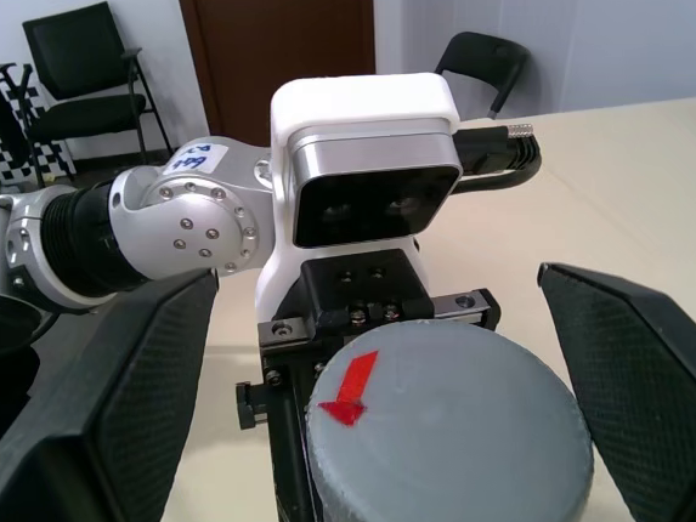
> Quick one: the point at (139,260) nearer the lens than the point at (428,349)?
No
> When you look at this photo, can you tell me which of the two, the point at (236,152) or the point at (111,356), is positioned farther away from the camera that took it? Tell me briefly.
Probably the point at (236,152).
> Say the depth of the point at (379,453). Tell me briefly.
7.5cm or so.
